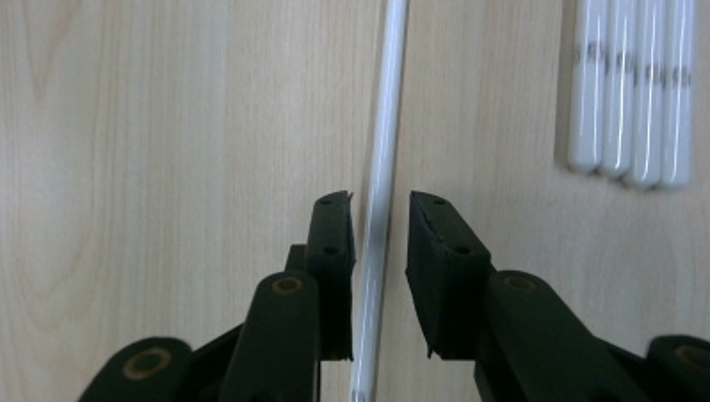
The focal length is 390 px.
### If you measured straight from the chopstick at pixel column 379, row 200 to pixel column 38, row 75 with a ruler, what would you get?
approx. 12.7 centimetres

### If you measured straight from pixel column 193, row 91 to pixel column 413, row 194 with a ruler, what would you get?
approx. 8.1 centimetres

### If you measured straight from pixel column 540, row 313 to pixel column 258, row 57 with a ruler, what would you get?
approx. 10.8 centimetres

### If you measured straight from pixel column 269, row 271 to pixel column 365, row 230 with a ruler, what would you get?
approx. 3.5 centimetres

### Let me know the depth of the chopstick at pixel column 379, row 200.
approx. 12.3 centimetres

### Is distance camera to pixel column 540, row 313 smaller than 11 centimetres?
yes

